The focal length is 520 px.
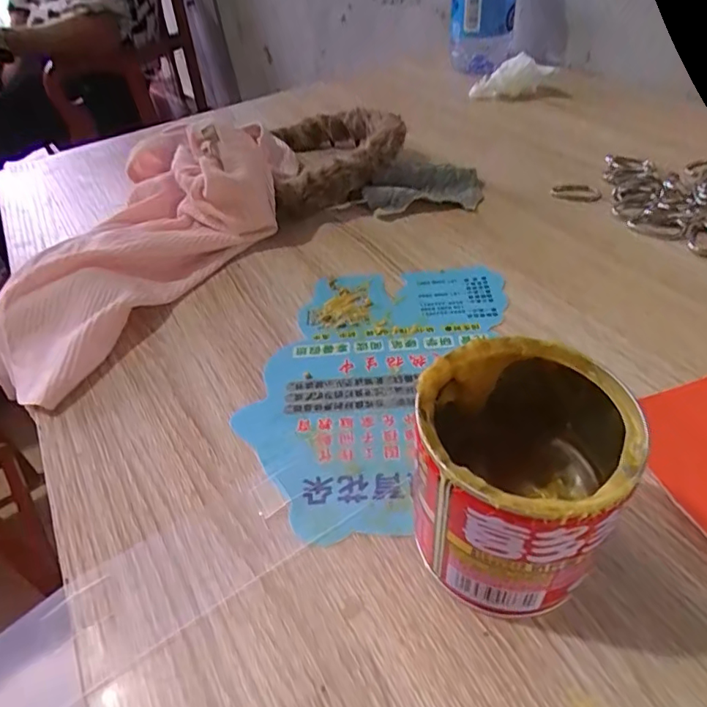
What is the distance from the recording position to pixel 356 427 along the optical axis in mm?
239

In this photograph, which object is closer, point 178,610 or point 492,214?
point 178,610

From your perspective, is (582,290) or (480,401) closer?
(480,401)

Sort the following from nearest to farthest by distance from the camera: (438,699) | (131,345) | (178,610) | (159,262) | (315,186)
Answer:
(438,699), (178,610), (131,345), (159,262), (315,186)

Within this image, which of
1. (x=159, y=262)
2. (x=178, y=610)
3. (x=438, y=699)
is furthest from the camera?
(x=159, y=262)

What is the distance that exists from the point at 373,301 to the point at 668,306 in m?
0.161

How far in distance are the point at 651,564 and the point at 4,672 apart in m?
0.238

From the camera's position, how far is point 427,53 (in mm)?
793

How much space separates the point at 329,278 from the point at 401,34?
0.655 m

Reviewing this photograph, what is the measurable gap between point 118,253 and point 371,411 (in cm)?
18.9

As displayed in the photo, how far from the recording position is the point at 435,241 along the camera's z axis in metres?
0.353

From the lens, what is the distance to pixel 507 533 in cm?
13.7

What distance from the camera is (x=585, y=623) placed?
17.3cm

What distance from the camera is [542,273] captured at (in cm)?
31.7

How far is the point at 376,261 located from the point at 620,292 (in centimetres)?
14.4

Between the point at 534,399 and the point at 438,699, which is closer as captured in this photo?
the point at 438,699

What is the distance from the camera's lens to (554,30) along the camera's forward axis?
587mm

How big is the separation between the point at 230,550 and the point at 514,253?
24.2 cm

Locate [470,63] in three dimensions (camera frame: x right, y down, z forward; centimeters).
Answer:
(13.9, -34.5, 62.4)

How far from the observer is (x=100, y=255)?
1.010 feet

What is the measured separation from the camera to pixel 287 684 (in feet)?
0.548

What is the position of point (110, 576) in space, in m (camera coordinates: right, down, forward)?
(-0.091, 0.084, 0.197)

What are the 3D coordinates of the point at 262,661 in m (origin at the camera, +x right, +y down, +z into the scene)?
(-0.030, 0.101, 0.172)
